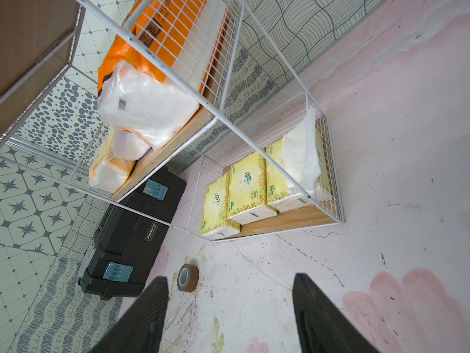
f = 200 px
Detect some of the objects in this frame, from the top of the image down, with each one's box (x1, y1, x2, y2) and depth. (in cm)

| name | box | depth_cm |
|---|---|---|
| orange plastic package | [98, 0, 207, 96] | 15.0 |
| white plastic bag | [98, 61, 199, 149] | 14.9 |
| white plastic bag | [282, 108, 321, 194] | 30.8 |
| white plastic bag | [112, 129, 151, 161] | 25.8 |
| yellow tissue pack | [88, 129, 136, 193] | 28.6 |
| yellow tissue pack | [266, 138, 330, 213] | 31.9 |
| yellow tissue pack | [228, 151, 277, 225] | 36.2 |
| black toolbox | [79, 167, 186, 300] | 61.3 |
| yellow tissue pack | [201, 172, 240, 240] | 42.1 |
| brown tape roll | [177, 264, 199, 292] | 46.7 |

